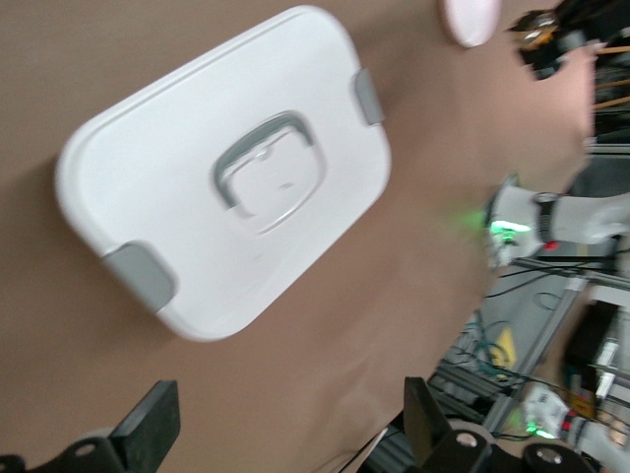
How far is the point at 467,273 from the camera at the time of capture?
0.991 m

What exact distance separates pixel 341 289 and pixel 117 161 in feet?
1.573

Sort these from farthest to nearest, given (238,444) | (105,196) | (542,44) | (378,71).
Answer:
(378,71)
(238,444)
(542,44)
(105,196)

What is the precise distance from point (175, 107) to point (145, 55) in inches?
6.76

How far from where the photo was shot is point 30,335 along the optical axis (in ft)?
1.346

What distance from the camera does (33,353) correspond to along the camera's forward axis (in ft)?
1.365

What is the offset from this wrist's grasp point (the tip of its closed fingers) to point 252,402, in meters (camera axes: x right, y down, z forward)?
(-0.097, 0.202, 0.457)

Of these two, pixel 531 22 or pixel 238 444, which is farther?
pixel 238 444

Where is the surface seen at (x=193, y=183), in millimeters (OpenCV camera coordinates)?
(-111, -51, 338)

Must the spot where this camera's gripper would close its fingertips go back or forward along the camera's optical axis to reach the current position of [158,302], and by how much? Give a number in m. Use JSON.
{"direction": "forward", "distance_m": 0.172}

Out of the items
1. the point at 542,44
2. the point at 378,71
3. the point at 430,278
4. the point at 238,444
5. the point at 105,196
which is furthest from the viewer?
the point at 430,278

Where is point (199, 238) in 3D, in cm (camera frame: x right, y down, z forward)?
(-11.0, -0.2, 35.2)

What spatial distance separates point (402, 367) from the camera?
2.879ft

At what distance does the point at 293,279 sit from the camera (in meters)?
0.428

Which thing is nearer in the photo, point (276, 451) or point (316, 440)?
point (276, 451)

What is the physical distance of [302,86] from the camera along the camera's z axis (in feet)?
1.308

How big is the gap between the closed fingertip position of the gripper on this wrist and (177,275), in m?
0.217

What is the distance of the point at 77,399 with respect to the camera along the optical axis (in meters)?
0.452

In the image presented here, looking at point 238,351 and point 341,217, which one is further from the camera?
point 238,351

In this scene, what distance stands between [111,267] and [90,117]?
0.651ft

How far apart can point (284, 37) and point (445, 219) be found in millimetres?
620

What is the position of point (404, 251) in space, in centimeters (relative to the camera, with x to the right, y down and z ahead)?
(18.1, 2.3, 80.4)

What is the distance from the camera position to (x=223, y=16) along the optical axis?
479 millimetres

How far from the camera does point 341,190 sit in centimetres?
45.6

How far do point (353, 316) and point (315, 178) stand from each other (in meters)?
0.388

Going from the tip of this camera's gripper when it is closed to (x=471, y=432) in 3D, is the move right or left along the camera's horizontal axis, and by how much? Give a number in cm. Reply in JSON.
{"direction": "right", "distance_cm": 5.3}

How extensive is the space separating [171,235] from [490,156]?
0.869 metres
